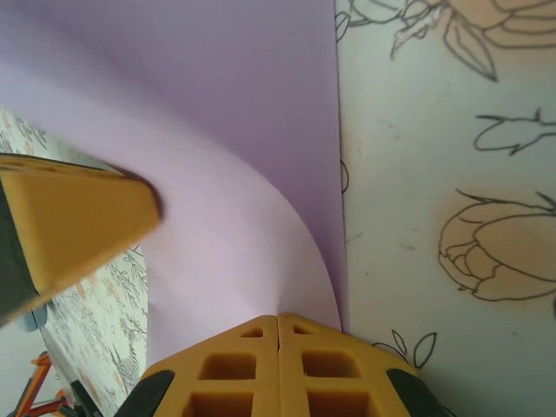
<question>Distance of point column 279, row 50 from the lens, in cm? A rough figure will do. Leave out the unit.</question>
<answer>6</answer>
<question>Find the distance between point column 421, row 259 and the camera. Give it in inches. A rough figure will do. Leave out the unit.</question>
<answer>2</answer>
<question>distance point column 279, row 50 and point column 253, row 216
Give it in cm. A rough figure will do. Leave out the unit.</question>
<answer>4</answer>
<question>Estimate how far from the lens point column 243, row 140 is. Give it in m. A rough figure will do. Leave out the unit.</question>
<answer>0.08</answer>
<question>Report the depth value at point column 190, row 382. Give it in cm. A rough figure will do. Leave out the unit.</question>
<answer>6</answer>
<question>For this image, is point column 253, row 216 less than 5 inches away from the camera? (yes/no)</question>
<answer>yes</answer>
